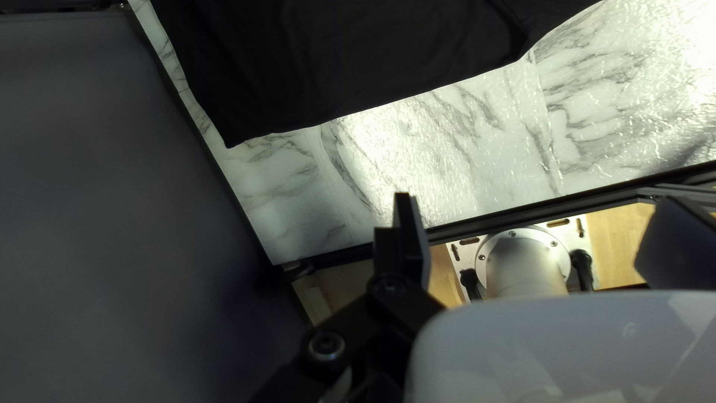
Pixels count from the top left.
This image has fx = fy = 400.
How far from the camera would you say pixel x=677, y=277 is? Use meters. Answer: 0.129m
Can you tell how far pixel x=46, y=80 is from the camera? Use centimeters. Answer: 45.4cm
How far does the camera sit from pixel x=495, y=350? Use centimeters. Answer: 6.8cm
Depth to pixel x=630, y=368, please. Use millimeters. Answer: 63mm
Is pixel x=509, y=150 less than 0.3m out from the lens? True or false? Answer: False
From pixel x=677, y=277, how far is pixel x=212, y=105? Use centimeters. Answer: 56.7cm
